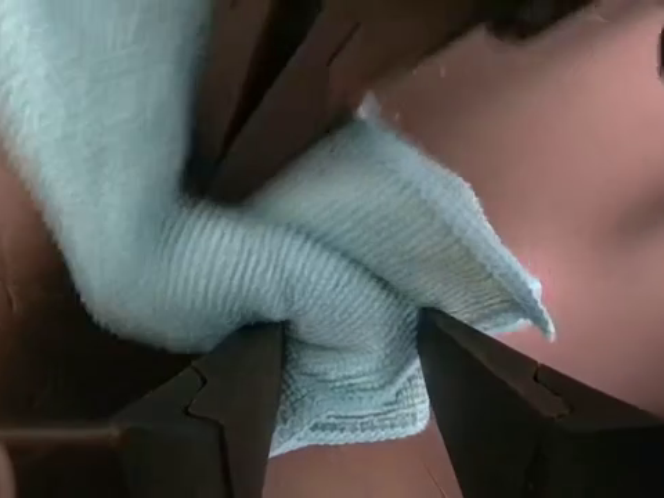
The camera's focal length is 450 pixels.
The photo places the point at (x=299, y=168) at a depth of 11.4 centimetres.
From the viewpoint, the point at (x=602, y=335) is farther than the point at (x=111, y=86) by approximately 8.7 centimetres.
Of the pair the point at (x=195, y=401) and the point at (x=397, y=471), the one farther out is the point at (x=397, y=471).
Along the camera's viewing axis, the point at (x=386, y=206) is 11.5 centimetres out.
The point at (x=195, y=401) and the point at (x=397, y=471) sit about 9.6 centimetres from each other.
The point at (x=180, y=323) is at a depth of 10.1 centimetres.
